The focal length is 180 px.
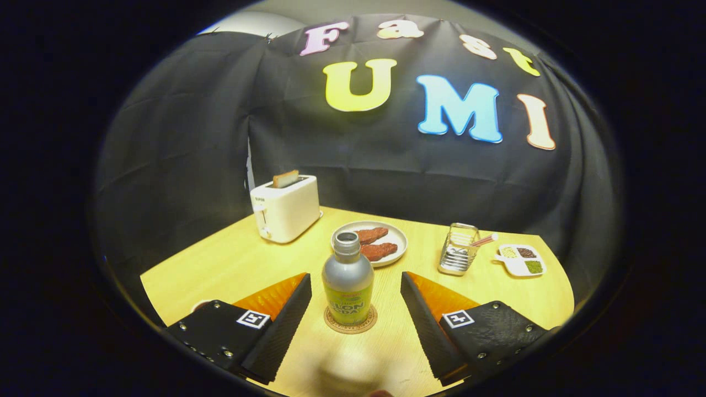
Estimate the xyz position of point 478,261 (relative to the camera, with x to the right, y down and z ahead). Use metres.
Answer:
(0.293, 0.155, 0.347)

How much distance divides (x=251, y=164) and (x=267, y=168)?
0.16 m

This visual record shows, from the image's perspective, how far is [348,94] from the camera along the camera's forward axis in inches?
22.76

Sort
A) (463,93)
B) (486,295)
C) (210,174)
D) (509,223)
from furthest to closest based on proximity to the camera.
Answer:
(210,174), (509,223), (463,93), (486,295)

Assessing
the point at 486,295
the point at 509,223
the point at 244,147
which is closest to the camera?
the point at 486,295

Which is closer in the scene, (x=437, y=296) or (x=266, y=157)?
(x=437, y=296)

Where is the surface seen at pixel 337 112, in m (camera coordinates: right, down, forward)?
(-0.081, -0.425, 0.622)

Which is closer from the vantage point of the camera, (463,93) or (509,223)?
(463,93)

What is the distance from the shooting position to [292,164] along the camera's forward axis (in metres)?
0.79

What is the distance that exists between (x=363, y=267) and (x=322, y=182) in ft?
2.05

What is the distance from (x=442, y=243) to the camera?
0.44 metres

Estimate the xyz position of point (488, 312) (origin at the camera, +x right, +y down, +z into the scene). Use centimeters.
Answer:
(6.9, 6.4, 5.8)

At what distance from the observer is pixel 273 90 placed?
2.235 ft

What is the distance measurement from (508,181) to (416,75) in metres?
0.55

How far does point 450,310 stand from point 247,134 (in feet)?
3.84

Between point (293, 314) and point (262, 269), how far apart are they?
329 millimetres

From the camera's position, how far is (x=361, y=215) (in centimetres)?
61.6

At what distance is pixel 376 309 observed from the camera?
0.26 meters

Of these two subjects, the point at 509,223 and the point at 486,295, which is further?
the point at 509,223

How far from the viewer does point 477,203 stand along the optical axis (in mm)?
544

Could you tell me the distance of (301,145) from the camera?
735mm

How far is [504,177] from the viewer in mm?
472

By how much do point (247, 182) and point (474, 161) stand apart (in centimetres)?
112.8
